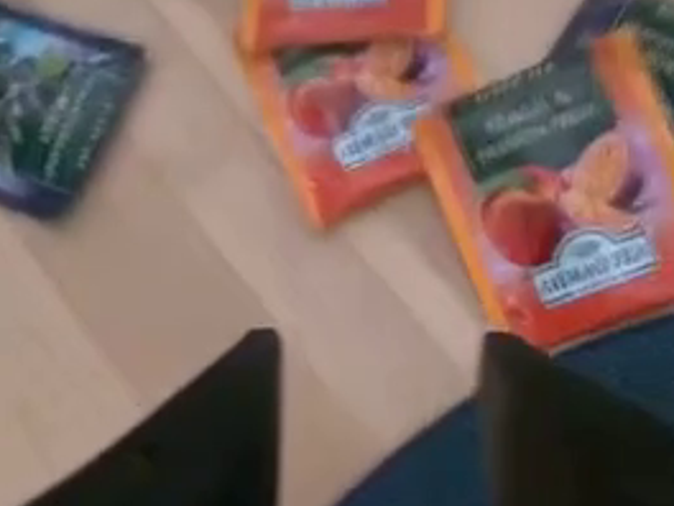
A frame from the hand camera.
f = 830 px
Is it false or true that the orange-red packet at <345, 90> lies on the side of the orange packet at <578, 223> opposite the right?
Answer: true
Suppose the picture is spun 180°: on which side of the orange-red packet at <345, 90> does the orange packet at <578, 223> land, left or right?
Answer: left
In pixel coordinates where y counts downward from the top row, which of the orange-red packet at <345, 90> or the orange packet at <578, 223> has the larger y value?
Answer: the orange packet
